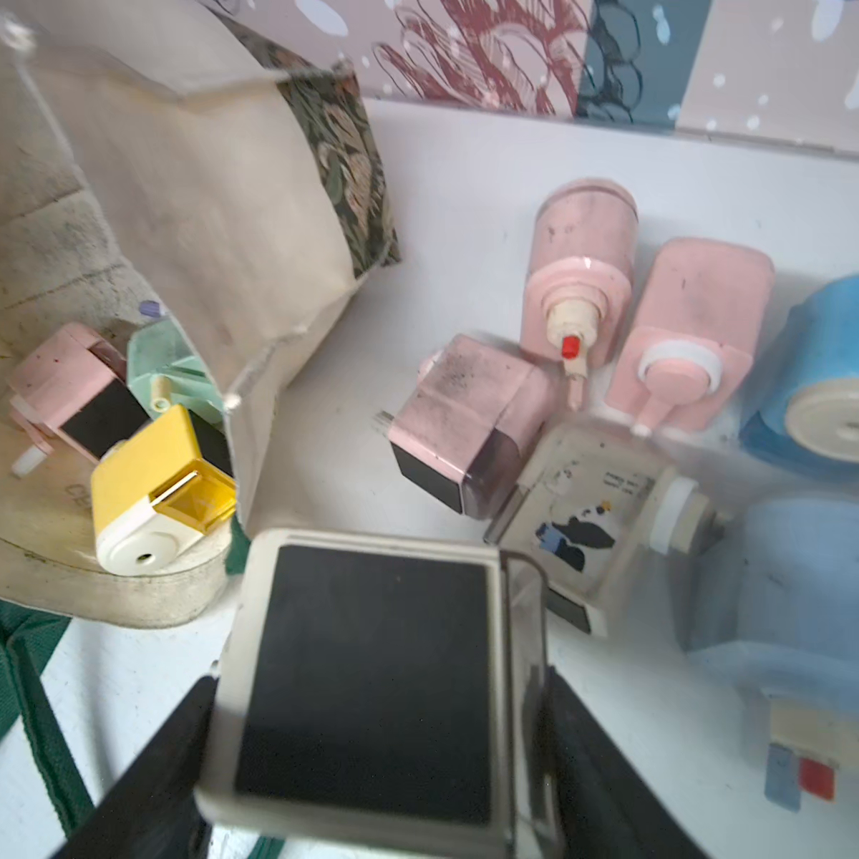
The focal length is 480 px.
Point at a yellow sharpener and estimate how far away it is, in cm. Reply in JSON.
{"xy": [164, 478], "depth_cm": 25.5}
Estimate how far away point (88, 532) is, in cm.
32.1
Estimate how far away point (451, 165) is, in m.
0.436
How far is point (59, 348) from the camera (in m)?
0.341
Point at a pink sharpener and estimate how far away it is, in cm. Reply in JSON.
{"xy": [685, 362], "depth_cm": 23.0}
